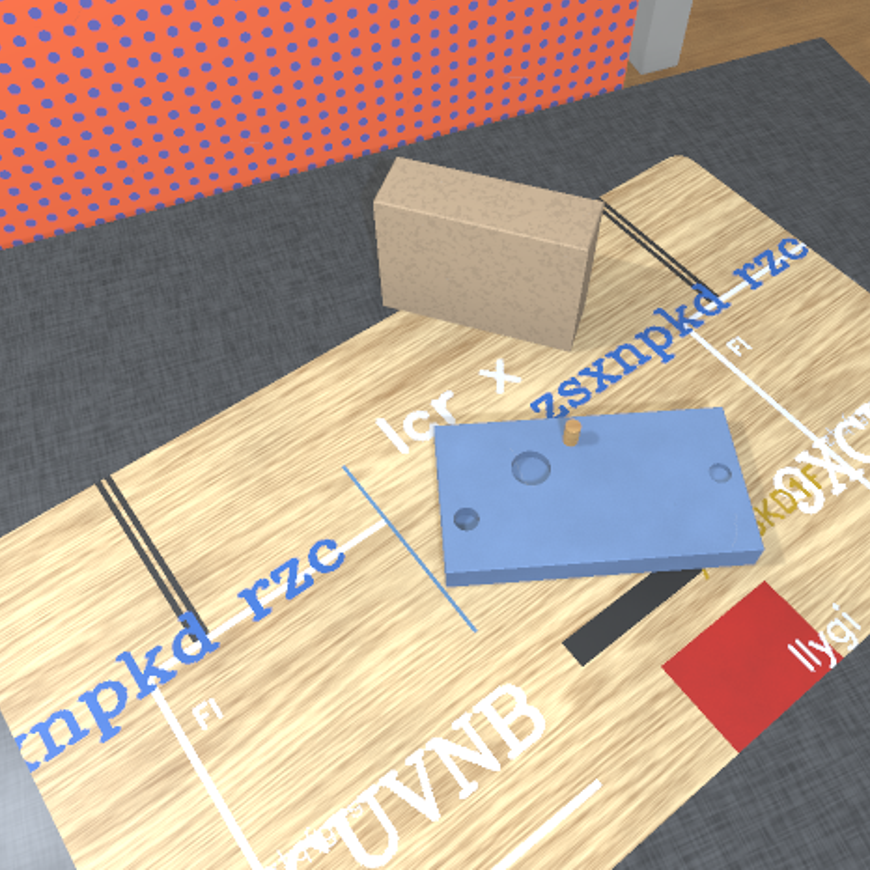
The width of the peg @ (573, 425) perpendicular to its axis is 7 millimetres.
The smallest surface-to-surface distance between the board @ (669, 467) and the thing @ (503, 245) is 49 millimetres.
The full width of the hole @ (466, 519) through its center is 11 millimetres.
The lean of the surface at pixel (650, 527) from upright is 90 degrees.
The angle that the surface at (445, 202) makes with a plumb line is 90 degrees.
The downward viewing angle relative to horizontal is 58 degrees.
